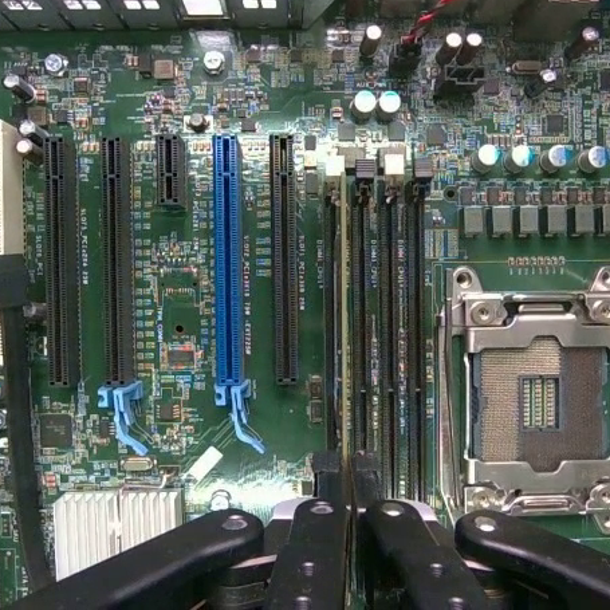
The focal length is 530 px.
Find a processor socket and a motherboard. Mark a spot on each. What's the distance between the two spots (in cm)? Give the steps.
Processor socket: at (549, 405), depth: about 19.9 cm
Motherboard: at (319, 237), depth: about 20.0 cm
Difference in the image plane: about 10.8 cm
Depth difference = 20.0 - 19.9 = 0.1 cm
Distance = sqrt(difference in the image plane^2 + depth difference^2) = sqrt(10.8^2 + 0.1^2) = 10.8 cm
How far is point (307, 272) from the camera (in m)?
0.199
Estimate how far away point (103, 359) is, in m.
0.199
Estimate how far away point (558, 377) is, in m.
0.199
